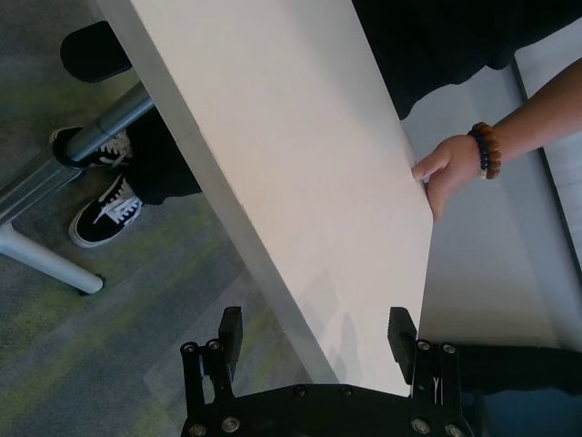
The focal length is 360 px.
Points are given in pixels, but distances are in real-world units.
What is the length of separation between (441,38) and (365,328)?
531 millimetres

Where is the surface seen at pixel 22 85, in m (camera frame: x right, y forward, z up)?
(-0.643, 0.849, 0.324)

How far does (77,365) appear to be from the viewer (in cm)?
78.3

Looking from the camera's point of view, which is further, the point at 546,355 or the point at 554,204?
the point at 546,355

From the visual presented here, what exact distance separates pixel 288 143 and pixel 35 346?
2.633ft

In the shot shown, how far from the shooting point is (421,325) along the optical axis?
161.2 cm

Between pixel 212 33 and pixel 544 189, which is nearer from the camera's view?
pixel 212 33

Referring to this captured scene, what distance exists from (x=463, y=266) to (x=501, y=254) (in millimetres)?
144

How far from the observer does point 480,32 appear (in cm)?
54.6

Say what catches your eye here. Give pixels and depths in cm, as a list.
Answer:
- tabletop (299, 155): 21.3 cm

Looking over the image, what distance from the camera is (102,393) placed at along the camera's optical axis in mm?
807

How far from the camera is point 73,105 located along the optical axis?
941mm

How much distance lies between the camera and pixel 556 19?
512mm

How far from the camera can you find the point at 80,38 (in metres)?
0.225

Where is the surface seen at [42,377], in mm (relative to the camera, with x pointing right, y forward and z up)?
(-508, 725, -320)

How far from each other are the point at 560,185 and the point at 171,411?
1351mm

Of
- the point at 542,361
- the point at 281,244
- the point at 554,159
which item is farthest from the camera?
the point at 542,361

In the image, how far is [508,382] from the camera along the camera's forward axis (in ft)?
4.357
